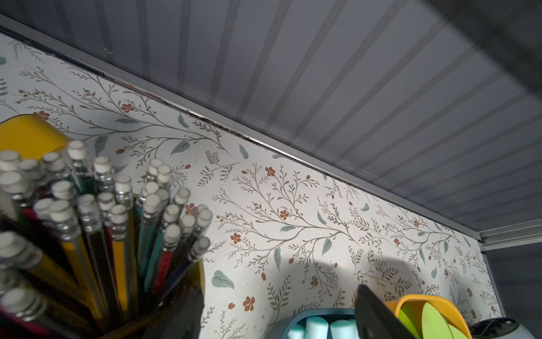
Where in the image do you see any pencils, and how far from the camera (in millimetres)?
x=104, y=214, 111 millimetres
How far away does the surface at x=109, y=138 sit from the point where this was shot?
301 millimetres
